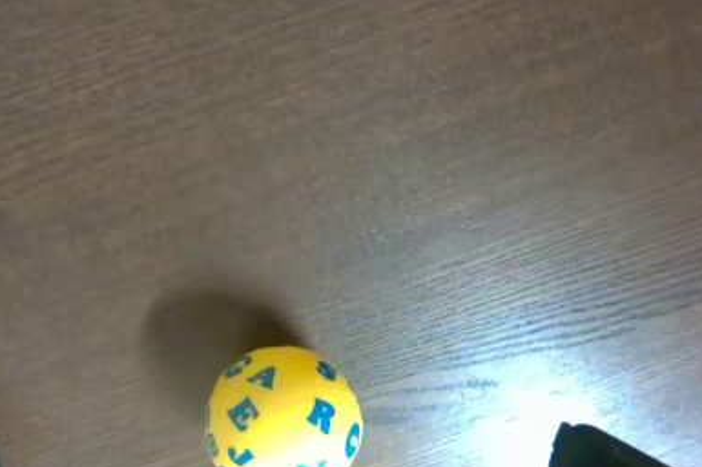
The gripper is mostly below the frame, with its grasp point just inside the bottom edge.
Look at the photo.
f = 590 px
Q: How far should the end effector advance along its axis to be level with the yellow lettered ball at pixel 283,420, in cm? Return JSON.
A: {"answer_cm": 10.6}
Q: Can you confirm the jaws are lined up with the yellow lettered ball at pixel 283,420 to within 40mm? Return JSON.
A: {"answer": false}
